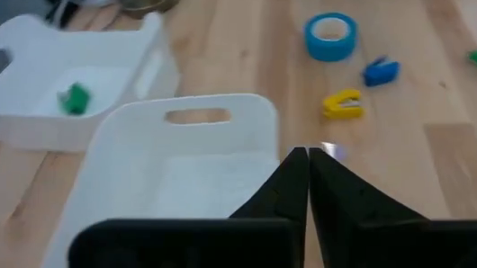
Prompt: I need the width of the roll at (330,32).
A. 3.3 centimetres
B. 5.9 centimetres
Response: B.

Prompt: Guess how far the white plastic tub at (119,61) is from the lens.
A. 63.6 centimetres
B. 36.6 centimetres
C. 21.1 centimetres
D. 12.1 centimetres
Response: B.

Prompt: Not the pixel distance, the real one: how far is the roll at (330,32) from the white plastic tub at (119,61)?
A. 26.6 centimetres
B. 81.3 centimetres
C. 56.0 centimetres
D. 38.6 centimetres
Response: A.

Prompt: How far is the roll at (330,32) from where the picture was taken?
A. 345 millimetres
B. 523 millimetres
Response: A.

